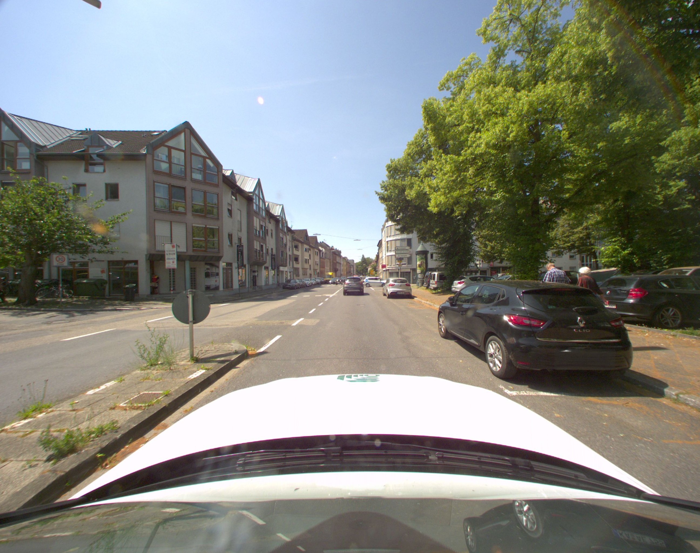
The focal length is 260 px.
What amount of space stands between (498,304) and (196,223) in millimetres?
22748

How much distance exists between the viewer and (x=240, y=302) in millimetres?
17510

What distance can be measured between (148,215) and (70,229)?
478 centimetres

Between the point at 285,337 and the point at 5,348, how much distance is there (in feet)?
23.4

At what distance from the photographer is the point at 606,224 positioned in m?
20.5

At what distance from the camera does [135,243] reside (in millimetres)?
19218

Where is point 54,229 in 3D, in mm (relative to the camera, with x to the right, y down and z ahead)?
(-15036, -2253, 13107)

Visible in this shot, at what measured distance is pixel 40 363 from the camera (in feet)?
16.9

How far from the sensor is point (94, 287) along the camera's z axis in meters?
17.1

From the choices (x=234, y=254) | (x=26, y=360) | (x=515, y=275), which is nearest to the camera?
(x=26, y=360)

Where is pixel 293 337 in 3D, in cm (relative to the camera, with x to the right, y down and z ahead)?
(-159, 161, 683)

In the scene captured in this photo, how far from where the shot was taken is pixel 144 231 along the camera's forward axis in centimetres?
1922

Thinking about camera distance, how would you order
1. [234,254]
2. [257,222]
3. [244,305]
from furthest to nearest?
[257,222]
[234,254]
[244,305]

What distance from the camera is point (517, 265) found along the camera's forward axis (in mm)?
12017

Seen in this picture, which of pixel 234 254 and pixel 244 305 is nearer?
pixel 244 305

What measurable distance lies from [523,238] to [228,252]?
23445 millimetres

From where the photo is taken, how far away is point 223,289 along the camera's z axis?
2396 centimetres

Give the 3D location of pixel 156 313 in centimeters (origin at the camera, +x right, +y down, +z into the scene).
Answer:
(-999, 190, 1318)

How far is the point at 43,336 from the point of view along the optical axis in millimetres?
8187

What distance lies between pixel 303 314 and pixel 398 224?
12919 mm

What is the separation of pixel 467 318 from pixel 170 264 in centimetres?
1882

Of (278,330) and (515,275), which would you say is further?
(515,275)

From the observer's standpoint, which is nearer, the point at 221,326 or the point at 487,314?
the point at 487,314
